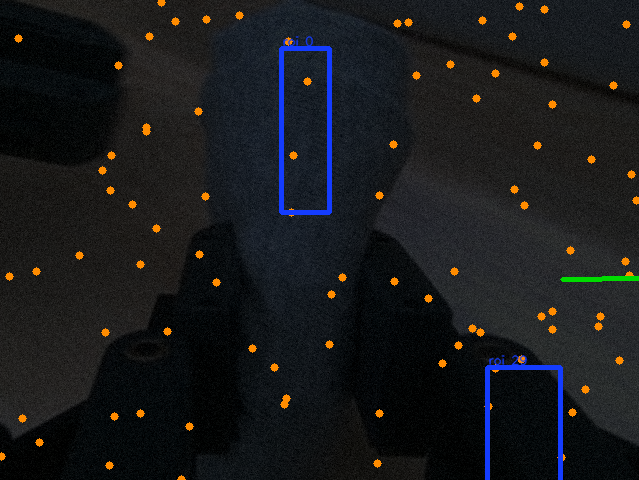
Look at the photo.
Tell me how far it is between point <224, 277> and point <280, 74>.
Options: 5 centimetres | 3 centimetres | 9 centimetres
3 centimetres
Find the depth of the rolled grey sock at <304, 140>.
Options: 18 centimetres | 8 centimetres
8 centimetres
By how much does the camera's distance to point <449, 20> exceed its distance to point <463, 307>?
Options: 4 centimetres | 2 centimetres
4 centimetres
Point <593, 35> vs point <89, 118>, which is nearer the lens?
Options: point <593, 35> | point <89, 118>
point <89, 118>
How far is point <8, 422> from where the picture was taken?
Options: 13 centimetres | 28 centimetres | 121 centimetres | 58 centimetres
13 centimetres
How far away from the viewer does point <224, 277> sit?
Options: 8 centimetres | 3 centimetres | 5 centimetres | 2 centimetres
8 centimetres
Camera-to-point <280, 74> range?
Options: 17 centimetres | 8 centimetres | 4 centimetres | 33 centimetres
8 centimetres
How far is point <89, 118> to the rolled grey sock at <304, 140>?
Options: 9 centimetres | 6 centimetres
6 centimetres
